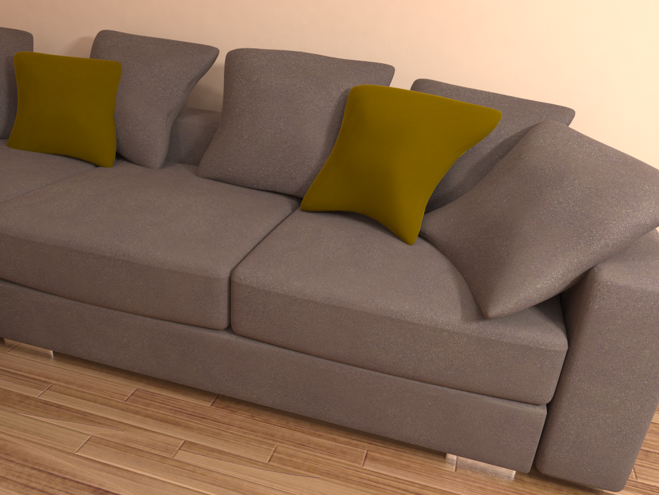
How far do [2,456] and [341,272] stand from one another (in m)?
1.17

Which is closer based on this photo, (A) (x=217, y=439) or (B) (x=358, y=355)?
(B) (x=358, y=355)

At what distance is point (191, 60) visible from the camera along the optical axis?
8.79 ft

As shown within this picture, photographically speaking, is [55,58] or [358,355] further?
[55,58]

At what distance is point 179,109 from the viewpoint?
106 inches

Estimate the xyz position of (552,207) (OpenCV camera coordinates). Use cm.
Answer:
(63, -11, 162)

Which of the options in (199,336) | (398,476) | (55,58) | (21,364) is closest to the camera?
(398,476)

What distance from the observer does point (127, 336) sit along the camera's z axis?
2.00 m

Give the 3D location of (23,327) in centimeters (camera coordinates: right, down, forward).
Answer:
(-114, 30, 213)

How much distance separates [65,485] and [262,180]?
133 centimetres

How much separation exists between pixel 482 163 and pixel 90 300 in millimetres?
1492

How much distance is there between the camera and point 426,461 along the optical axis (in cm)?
186

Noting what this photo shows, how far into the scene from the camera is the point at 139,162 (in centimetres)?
266

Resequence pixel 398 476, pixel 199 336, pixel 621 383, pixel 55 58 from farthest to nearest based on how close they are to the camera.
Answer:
pixel 55 58 → pixel 199 336 → pixel 398 476 → pixel 621 383

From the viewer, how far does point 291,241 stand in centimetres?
199

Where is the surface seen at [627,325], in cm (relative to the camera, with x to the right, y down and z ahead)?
(79, 21, 150)

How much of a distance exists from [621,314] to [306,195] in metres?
1.22

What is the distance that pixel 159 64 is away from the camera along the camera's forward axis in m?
2.66

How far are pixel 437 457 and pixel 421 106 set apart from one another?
1.22 metres

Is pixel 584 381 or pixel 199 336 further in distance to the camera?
pixel 199 336

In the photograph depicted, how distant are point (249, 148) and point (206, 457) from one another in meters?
1.23

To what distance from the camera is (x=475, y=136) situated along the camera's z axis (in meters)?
1.97

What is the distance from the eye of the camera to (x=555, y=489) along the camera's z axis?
5.88ft
